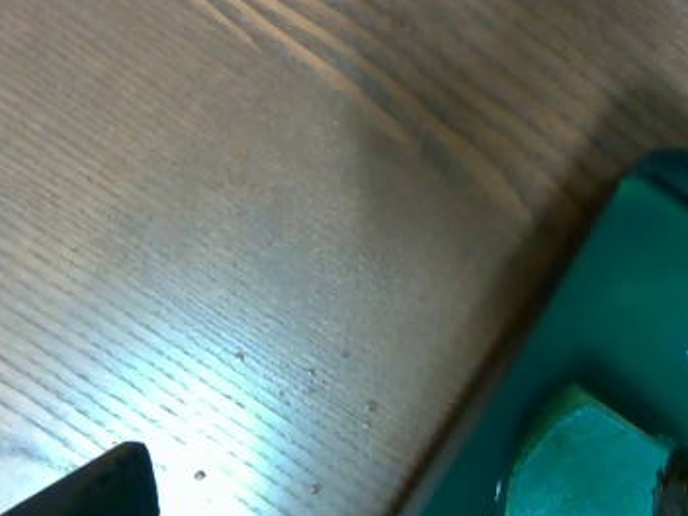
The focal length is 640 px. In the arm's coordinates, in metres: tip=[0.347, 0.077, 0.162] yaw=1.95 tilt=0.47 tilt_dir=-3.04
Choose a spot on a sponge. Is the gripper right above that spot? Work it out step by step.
Sponge: at (591, 460)
Where the gripper would land: (348, 334)
Gap right in the picture ~ 0.094 m
Gap up in the picture ~ -0.047 m
Picture right, in the arm's axes = (cos(yaw), sin(yaw)) = (cos(1.95), sin(1.95)) = (-0.370, 0.929)
Picture up, in the arm's axes = (-sin(yaw), cos(yaw)) = (-0.929, -0.370)
Move = gap right * picture right + gap up * picture up = 0.094 * (-0.370, 0.929) + (-0.047) * (-0.929, -0.370) = (0.009, 0.105) m
Goal = tip + move = (0.347, 0.077) + (0.009, 0.105) = (0.356, 0.182) m
Length of the move = sqrt(0.009**2 + 0.105**2) = 0.105 m
Lined up (within 0.02 m)? 0.105 >= 0.02, so no
